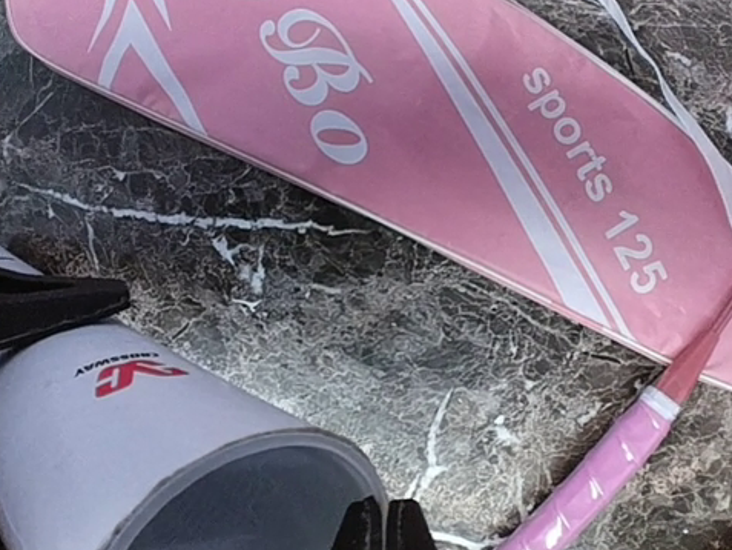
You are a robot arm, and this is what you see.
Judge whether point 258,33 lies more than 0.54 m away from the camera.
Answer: no
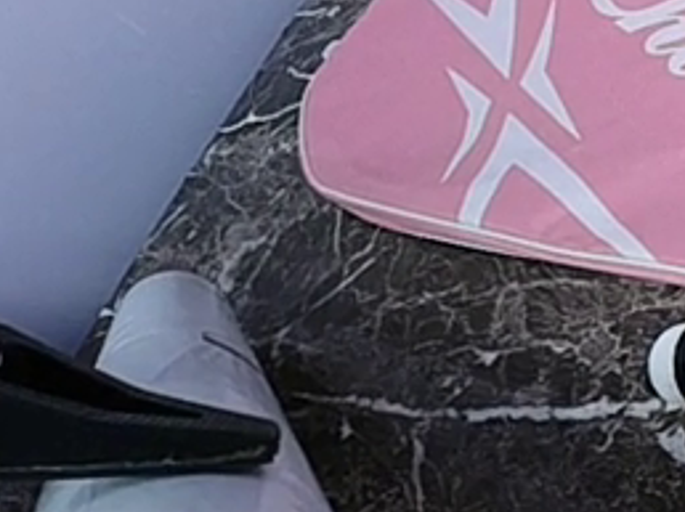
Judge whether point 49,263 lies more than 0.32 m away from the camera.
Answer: yes
